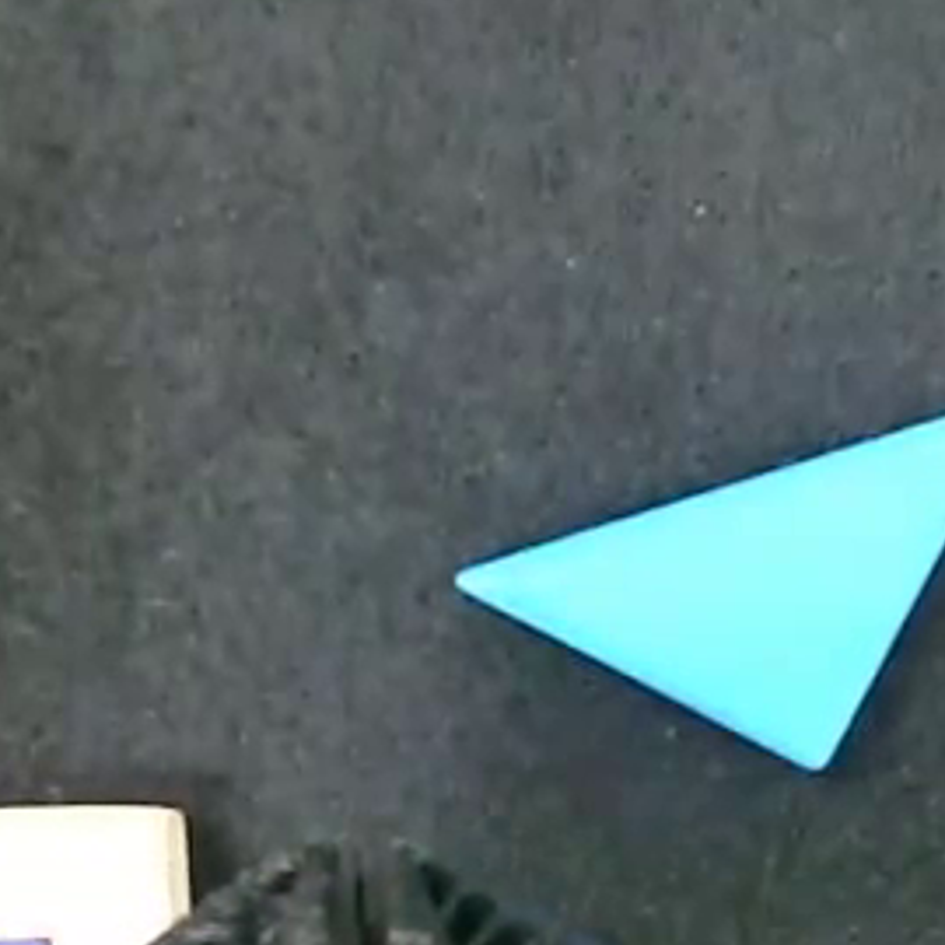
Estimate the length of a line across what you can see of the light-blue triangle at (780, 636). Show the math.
Real span ≈ 2.5 cm
Edges: (732, 485), (822, 768)
Span in pixels = sqrt((822 - 732)^2 + (768 - 485)^2) = 297 px
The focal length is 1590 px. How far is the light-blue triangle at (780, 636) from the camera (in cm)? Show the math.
Depth = focal length * real span / span in pixels = 1590 * 2.5 / 297 = 13.4 cm
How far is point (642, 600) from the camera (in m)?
0.135
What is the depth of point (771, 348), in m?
0.136
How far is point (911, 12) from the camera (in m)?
0.133
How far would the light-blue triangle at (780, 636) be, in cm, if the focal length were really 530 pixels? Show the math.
Depth = focal length * real span / span in pixels = 530 * 2.5 / 297 = 4.5 cm
